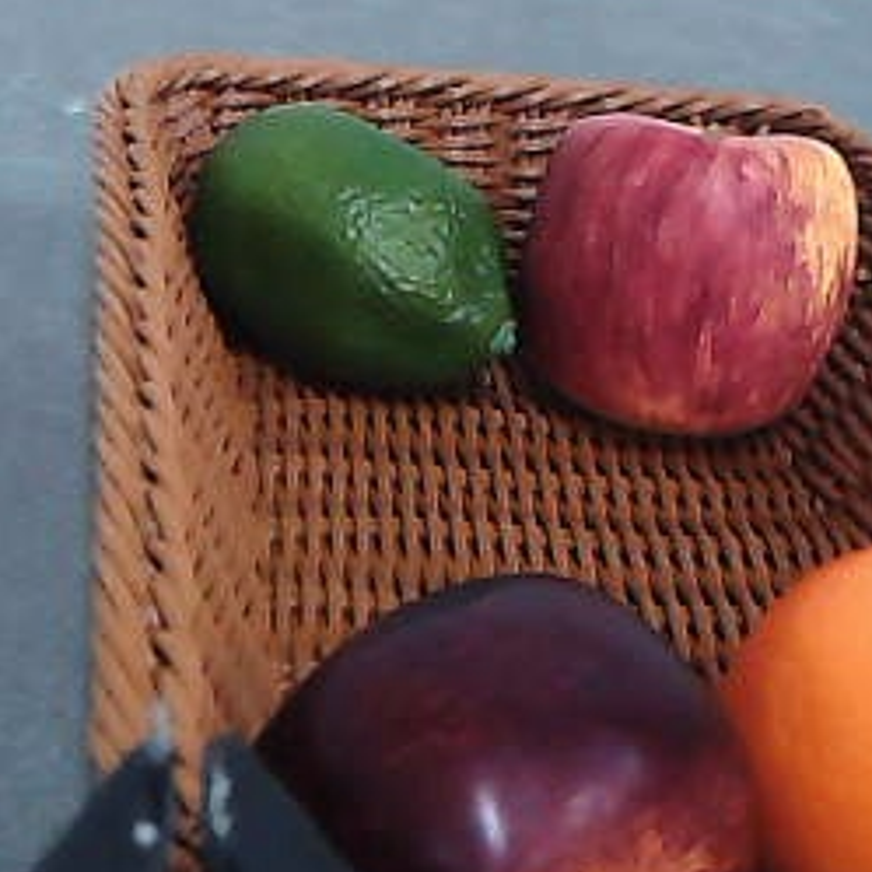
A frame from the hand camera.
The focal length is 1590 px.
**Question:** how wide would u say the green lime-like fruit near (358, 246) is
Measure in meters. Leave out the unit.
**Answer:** 0.058

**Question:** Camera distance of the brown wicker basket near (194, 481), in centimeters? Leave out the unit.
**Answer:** 25.8

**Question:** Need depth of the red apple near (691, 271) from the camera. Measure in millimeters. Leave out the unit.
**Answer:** 332

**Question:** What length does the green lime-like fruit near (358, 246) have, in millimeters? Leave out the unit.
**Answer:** 84

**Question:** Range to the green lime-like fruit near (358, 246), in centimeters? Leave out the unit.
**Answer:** 34.6

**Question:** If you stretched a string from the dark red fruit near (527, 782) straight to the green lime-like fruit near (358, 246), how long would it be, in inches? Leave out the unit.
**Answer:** 6.6

